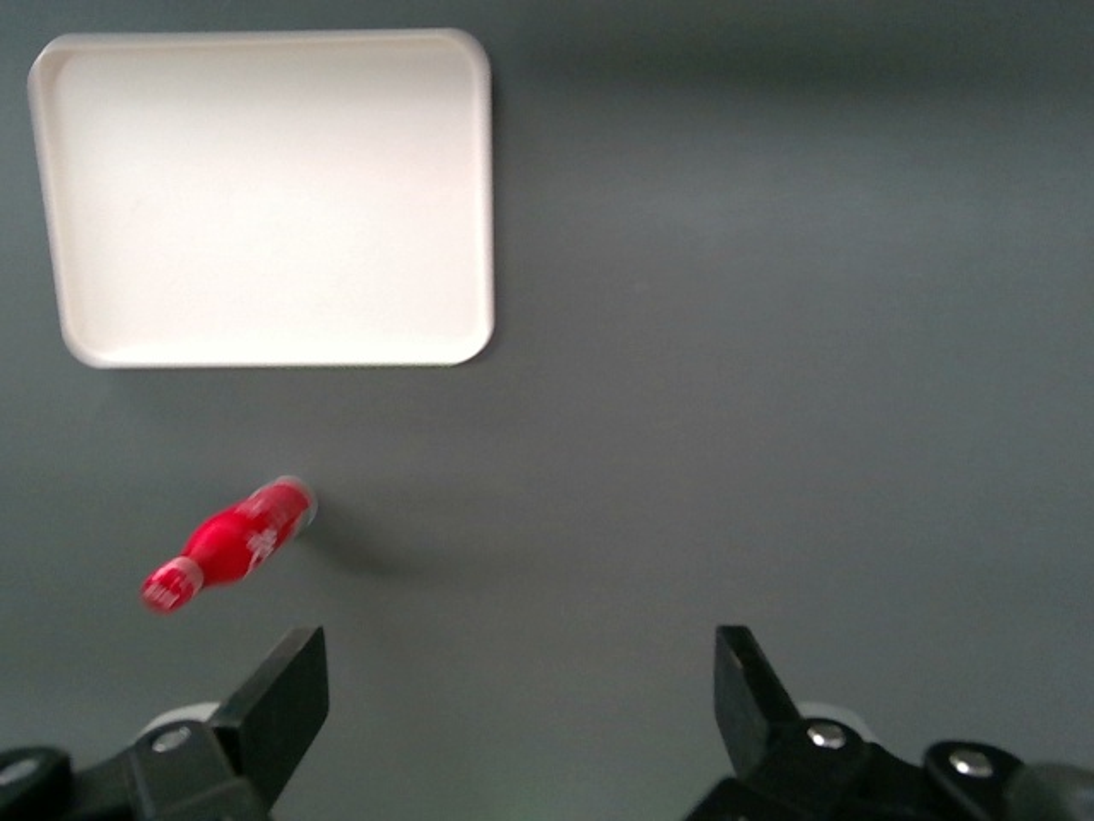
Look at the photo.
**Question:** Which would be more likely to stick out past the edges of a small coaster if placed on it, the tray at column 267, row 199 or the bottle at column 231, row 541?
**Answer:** The tray

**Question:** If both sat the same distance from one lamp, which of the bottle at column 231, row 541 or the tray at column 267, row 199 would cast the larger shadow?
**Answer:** The tray

